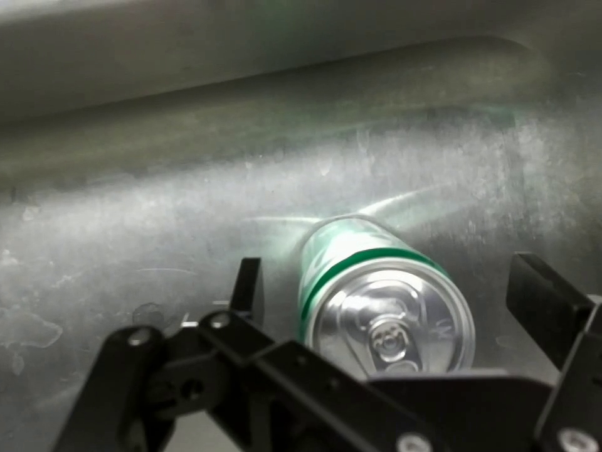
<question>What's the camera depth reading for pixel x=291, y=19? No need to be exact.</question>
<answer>16 cm</answer>
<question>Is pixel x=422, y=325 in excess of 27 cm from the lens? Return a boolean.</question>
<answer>false</answer>
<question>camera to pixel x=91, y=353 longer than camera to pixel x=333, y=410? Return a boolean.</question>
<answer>true</answer>
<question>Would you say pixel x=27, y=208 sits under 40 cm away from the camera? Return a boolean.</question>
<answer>true</answer>
